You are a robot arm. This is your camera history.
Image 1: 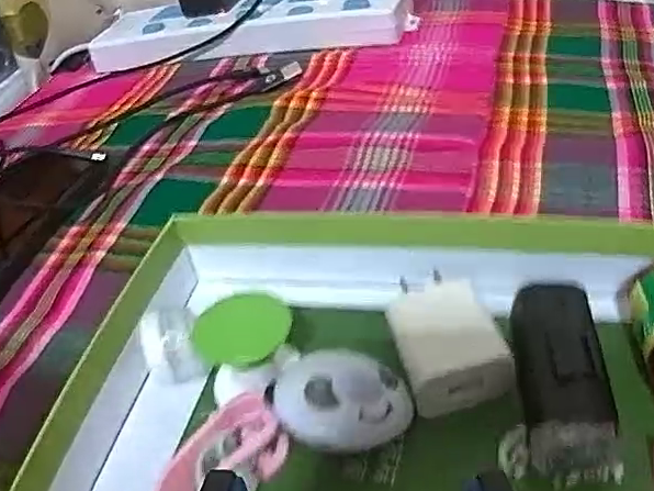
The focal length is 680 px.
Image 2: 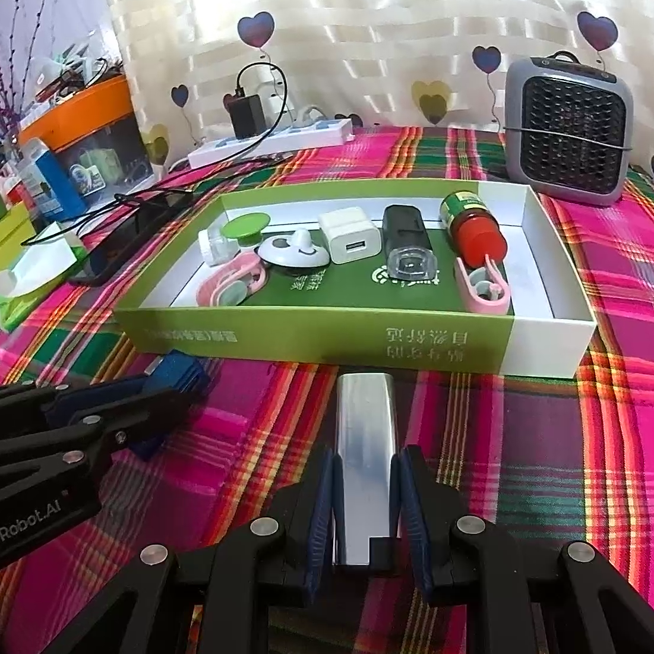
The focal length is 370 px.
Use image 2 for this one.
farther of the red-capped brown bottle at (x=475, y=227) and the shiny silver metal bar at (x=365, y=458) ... The red-capped brown bottle.
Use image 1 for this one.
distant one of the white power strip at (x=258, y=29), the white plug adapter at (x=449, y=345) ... The white power strip.
